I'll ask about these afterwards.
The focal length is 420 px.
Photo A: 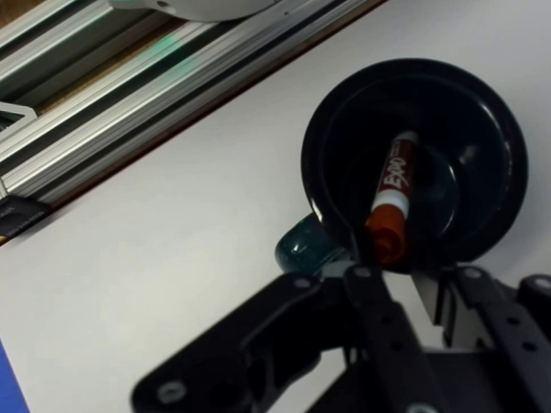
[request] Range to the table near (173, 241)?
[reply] 0.302 meters
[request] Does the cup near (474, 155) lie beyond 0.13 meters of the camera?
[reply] Yes
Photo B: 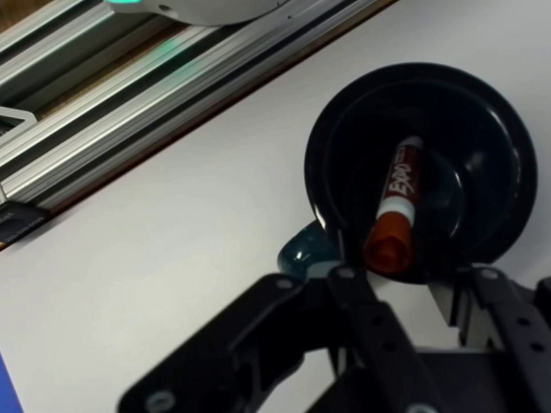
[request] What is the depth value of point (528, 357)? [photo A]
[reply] 0.080 meters
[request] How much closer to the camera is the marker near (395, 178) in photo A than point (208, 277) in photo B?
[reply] 0.084 meters
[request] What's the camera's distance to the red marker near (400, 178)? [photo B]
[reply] 0.206 meters
